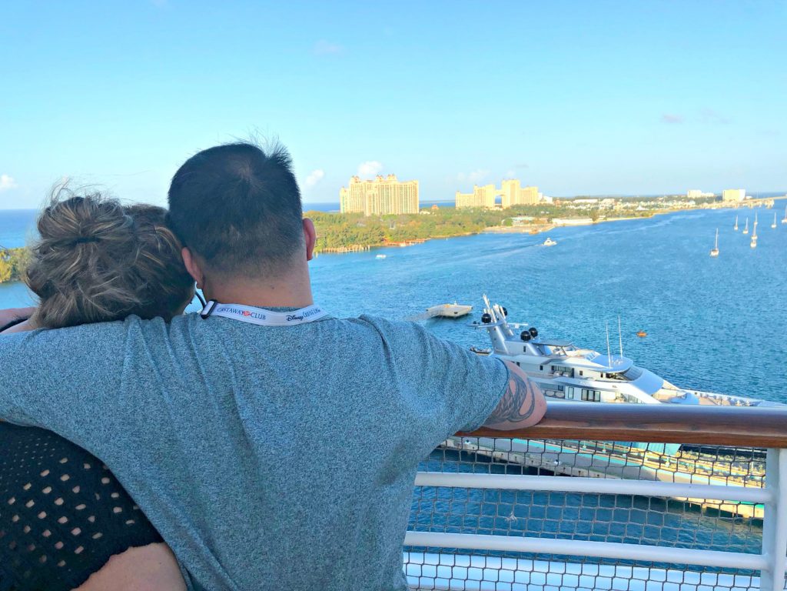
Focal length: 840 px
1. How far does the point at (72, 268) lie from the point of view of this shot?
5.3 feet
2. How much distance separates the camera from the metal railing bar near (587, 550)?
5.7 feet
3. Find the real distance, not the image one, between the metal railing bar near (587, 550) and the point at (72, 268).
3.9 feet
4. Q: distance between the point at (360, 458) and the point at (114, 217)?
2.1 feet
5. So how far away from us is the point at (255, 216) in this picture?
5.2 feet
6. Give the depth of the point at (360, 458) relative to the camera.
5.2 feet
